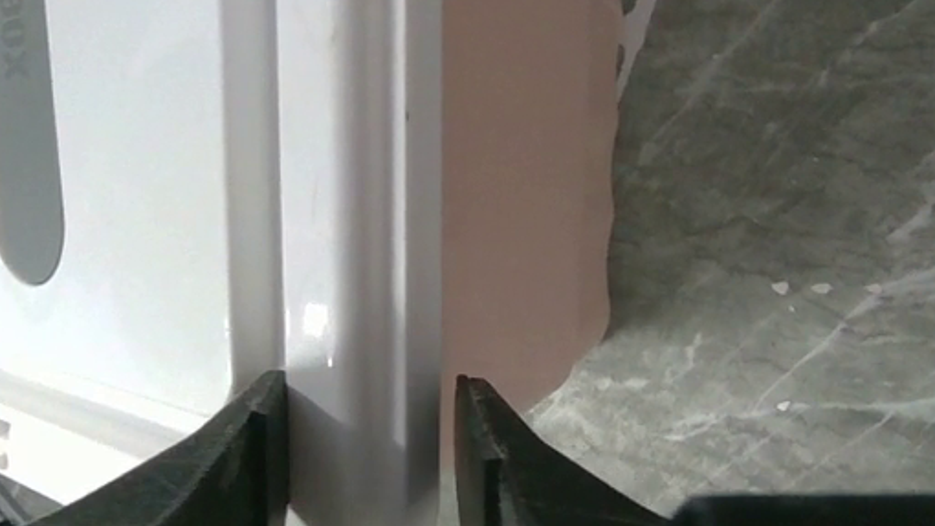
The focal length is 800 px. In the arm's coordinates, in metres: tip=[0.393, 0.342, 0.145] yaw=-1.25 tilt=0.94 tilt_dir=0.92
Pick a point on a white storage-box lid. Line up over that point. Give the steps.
White storage-box lid: pixel (149, 134)
Spot straight below the gripper: (377, 394)
Offset right in the picture ≈ -0.042 m
Offset up in the picture ≈ 0.049 m
Picture right, in the arm's axes = (cos(yaw), sin(yaw)) = (cos(-1.25), sin(-1.25)) = (0.315, -0.949)
Picture up, in the arm's axes = (-sin(yaw), cos(yaw)) = (0.949, 0.315)
Move = offset right * picture right + offset up * picture up = -0.042 * (0.315, -0.949) + 0.049 * (0.949, 0.315) = (0.033, 0.055) m
Goal = tip + move = (0.393, 0.342) + (0.033, 0.055) = (0.426, 0.397) m
Length of the move = sqrt(0.033^2 + 0.055^2) = 0.064 m
Already lined up (within 0.02 m)? 0.064 >= 0.02, so no
